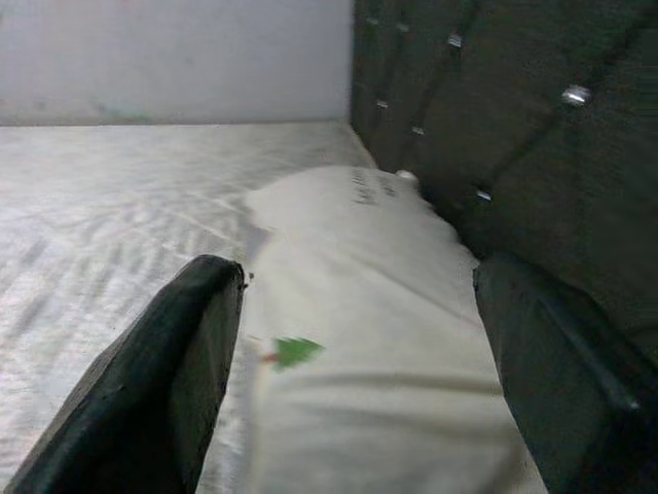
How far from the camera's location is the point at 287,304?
454 millimetres

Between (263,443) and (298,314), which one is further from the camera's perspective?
(298,314)

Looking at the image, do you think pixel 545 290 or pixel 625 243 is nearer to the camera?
pixel 545 290

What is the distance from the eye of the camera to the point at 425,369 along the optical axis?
363 mm

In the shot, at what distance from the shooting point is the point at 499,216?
558 millimetres

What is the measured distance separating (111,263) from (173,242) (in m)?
0.113

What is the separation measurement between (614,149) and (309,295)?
0.315 metres

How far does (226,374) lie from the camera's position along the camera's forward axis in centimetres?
9.5

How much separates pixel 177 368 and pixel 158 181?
3.475 feet

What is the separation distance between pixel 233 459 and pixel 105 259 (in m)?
0.471

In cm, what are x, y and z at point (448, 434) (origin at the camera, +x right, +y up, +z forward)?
(9.9, -15.9, 34.8)

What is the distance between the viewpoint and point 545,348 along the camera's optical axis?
74 millimetres

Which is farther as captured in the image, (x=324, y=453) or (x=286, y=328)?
(x=286, y=328)

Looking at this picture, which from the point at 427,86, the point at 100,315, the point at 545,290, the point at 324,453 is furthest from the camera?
the point at 427,86

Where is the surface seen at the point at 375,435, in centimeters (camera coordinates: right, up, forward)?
(3.9, -16.1, 35.0)

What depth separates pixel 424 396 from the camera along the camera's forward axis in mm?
356

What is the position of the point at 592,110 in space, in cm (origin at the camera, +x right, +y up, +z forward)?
(24.5, 12.3, 39.0)

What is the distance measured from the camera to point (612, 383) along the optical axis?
0.197 ft

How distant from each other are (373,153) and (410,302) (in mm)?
784

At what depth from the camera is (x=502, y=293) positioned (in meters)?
0.091

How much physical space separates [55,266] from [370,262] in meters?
0.586

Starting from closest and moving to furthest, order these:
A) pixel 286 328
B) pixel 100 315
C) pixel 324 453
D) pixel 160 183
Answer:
pixel 324 453 → pixel 286 328 → pixel 100 315 → pixel 160 183

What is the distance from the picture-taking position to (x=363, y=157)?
46.61 inches
